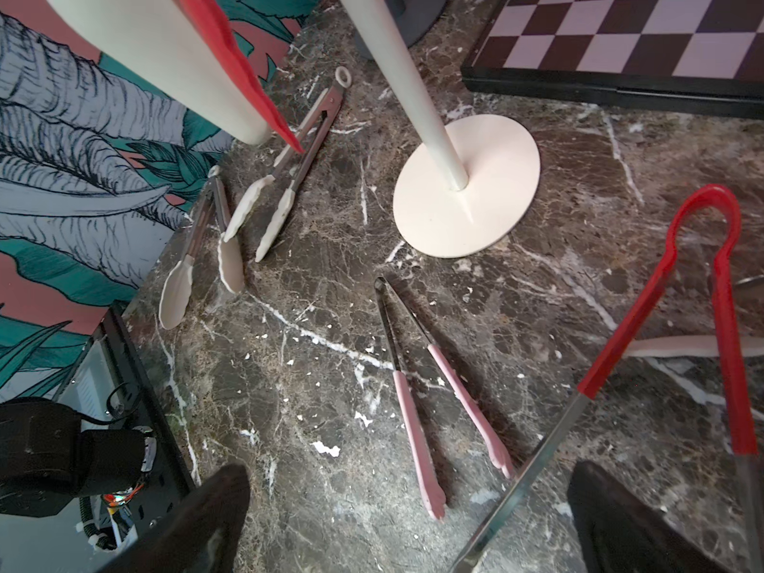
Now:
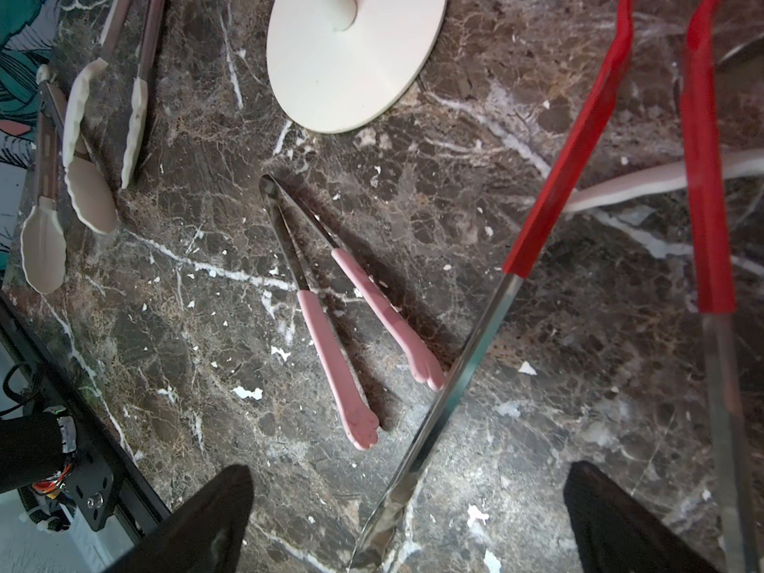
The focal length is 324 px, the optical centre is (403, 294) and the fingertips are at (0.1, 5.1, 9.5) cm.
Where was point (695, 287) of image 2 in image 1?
[729, 433]
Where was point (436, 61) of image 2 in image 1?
[525, 225]
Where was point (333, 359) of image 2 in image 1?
[416, 433]
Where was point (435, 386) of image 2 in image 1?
[508, 475]
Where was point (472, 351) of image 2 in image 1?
[543, 451]
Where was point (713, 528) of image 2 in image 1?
out of view
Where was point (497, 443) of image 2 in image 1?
[555, 540]
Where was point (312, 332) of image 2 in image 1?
[403, 406]
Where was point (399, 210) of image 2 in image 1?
[484, 323]
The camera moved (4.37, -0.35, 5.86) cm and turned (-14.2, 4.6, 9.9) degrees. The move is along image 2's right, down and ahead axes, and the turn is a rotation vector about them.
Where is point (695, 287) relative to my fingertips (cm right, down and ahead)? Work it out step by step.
Match in image 1: (729, 433)
Lens distortion: small, but non-square pixels can throw off triangulation
Depth: about 13.9 cm
Right of the camera = (x - centre x) * depth / focal length = (695 - 403) * 13.9 / 324 = 12.5 cm
Down from the camera = (y - centre y) * depth / focal length = (287 - 294) * 13.9 / 324 = -0.3 cm
From the fingertips = (right, down, depth) - fingertips = (12.5, -0.3, 13.9) - (0.1, 5.1, 9.5) = (12.4, -5.4, 4.4) cm
Would the fingertips close on that exact spot? no
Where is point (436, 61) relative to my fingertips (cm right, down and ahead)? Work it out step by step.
Match in image 1: (525, 225)
Lens distortion: small, but non-square pixels can throw off triangulation
Depth: about 19.0 cm
Right of the camera: about 2.0 cm
Down from the camera: about -12.8 cm
From the fingertips = (right, down, depth) - fingertips = (2.0, -12.8, 19.0) - (0.1, 5.1, 9.5) = (1.9, -17.9, 9.5) cm
Would the fingertips close on that exact spot? no
